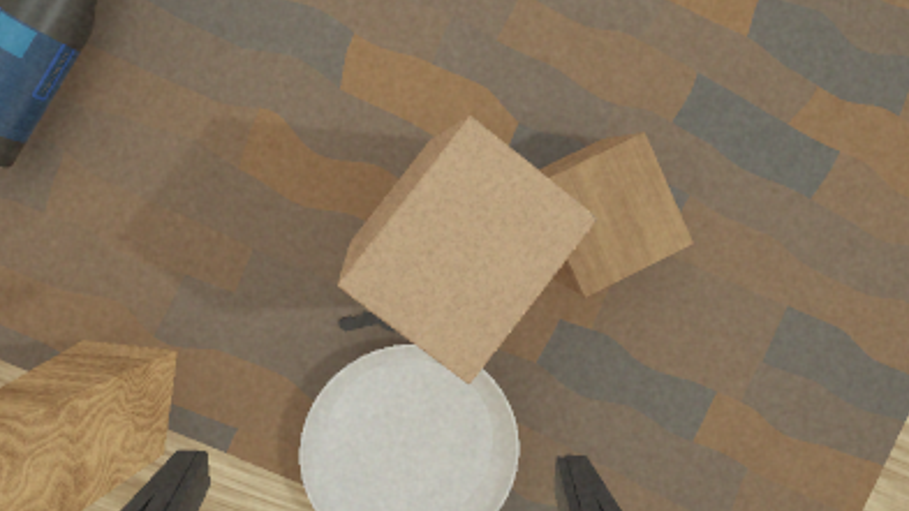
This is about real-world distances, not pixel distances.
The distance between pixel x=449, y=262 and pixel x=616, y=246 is 13.5cm.
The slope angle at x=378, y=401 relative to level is 0°.
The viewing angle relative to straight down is 10°.
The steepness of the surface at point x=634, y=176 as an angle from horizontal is 0°.
